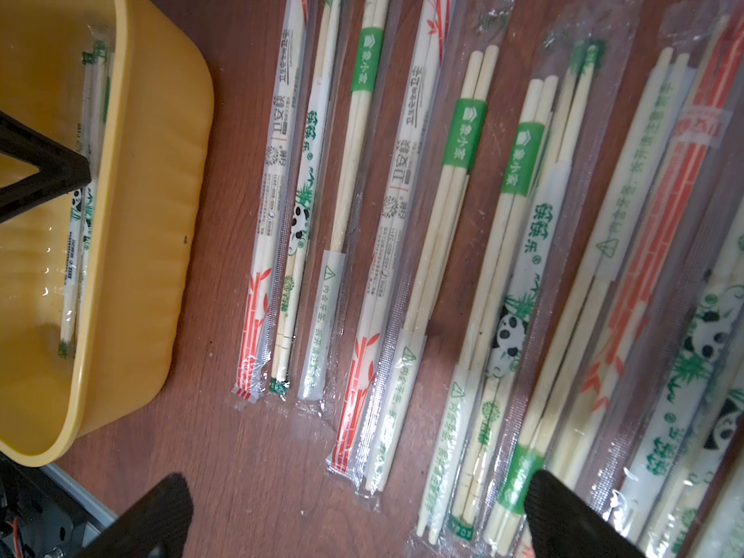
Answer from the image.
Q1. Compute the lateral displacement of the yellow tray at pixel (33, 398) from the center of the fingertips. (in cm) Number only. Use signs: + is left.
A1. 21.9

Q2. Looking down the gripper's axis, how far ahead of the tips is the yellow tray, in cm? Number only.
A2. 10.9

